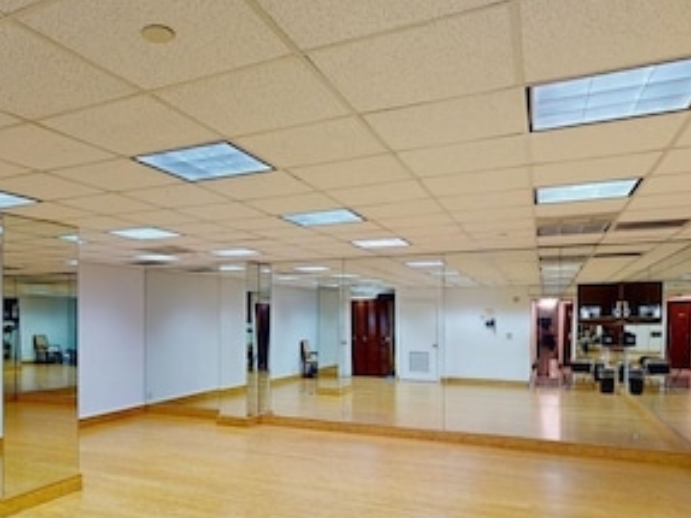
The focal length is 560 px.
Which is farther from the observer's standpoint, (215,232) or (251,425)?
(251,425)

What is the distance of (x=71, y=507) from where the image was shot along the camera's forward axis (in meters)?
4.39

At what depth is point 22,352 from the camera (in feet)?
17.8

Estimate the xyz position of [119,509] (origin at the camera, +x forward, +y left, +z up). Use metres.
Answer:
(4.43, 1.99, -2.19)

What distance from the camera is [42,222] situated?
183 inches

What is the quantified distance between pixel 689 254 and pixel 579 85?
561 centimetres

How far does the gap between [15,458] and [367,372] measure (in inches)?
221

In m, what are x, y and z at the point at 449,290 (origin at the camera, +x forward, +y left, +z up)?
(10.56, -1.67, -0.62)

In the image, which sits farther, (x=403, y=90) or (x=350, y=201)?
(x=350, y=201)

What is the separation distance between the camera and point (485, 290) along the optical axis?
11.0 m

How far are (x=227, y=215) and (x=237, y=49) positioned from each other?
10.0 feet

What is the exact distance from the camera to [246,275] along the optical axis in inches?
368

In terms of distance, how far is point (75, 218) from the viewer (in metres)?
4.71

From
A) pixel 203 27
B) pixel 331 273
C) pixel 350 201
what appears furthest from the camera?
pixel 331 273

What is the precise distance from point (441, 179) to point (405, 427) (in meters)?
5.08

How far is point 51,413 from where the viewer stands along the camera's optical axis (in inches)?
223

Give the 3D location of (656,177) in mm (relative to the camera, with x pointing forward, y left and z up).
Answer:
(4144, -1893, 484)

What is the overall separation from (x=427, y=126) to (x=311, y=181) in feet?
3.76

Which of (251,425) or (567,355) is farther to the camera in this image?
(567,355)

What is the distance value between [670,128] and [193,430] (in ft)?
23.1

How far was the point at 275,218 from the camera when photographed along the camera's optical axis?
514 centimetres

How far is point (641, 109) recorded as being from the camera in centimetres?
291

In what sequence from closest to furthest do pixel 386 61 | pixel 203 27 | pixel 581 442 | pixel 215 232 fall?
pixel 203 27 → pixel 386 61 → pixel 215 232 → pixel 581 442
